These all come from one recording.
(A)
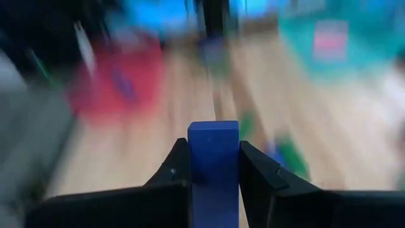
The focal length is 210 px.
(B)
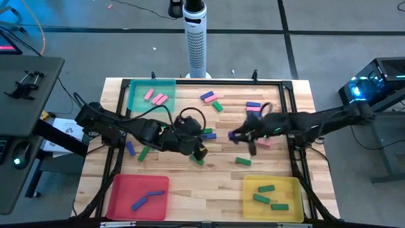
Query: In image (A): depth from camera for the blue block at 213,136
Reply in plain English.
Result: Along the camera's viewing axis, the blue block at 213,136 is 9.2 cm out.
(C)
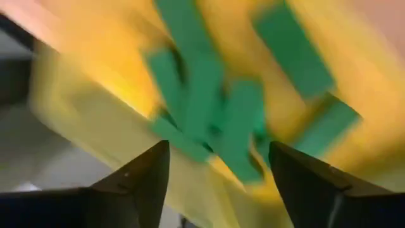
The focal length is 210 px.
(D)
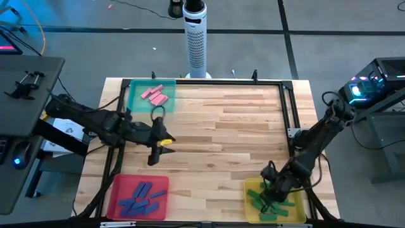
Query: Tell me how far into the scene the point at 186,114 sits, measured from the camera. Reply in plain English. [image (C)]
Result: The point at 186,114 sits 18.3 cm from the camera.
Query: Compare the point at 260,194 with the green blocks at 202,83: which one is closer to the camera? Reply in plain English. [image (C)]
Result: Between the point at 260,194 and the green blocks at 202,83, the lens is nearest to the green blocks at 202,83.
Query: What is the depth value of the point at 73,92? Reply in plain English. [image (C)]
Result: The distance from the camera to the point at 73,92 is 18.2 cm.
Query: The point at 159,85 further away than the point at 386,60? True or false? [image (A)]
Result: true
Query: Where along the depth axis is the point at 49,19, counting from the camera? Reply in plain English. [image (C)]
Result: The distance between the lens and the point at 49,19 is 18.6 cm.
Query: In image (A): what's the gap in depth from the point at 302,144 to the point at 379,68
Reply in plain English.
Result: The point at 379,68 sits deeper in the scene than the point at 302,144, by 8.9 cm.
